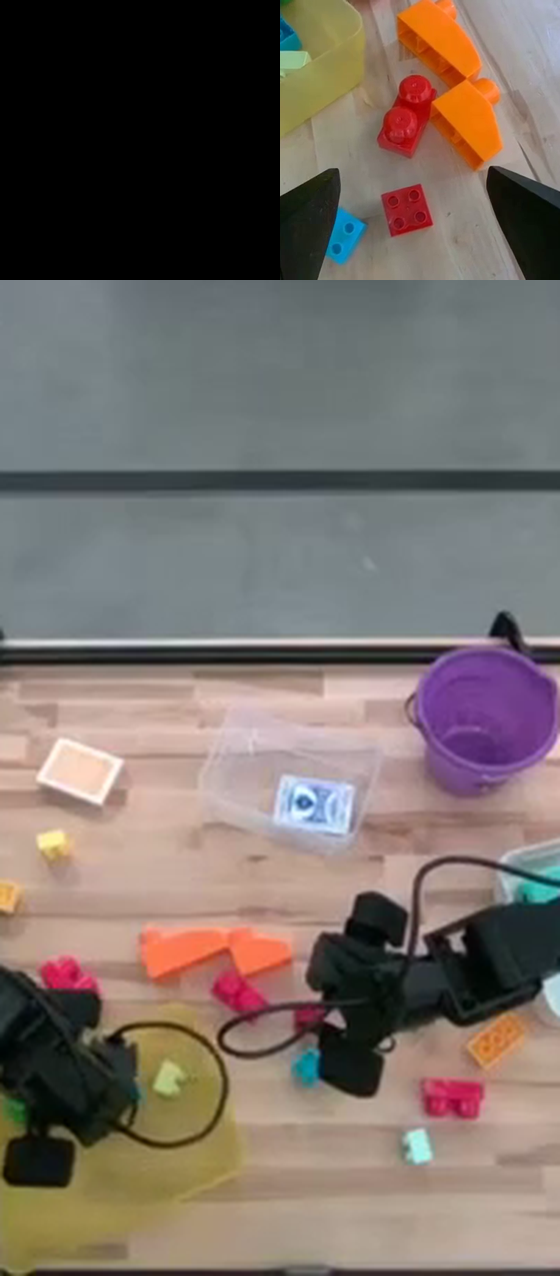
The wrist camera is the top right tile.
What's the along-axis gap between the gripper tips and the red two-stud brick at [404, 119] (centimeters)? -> 9 cm.
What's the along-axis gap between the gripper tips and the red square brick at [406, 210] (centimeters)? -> 6 cm.
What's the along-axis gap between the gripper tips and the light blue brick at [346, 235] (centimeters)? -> 5 cm.
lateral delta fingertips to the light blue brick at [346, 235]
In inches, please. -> Left: 2 in.
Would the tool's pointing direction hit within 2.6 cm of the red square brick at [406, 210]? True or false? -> False.
